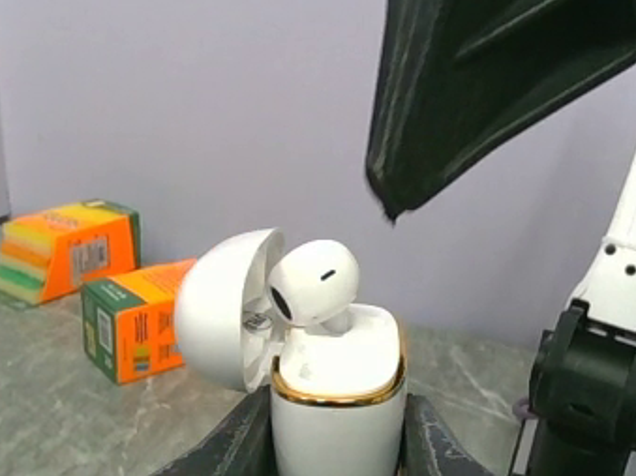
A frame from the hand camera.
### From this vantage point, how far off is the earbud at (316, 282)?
137mm

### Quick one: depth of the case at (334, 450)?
113mm

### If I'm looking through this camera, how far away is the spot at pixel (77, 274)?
796mm

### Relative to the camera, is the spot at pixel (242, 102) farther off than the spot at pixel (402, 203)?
yes

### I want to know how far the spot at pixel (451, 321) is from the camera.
817mm

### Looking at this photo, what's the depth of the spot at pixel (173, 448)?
550mm

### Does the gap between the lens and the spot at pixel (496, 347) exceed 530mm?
yes

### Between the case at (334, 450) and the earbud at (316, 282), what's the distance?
35mm

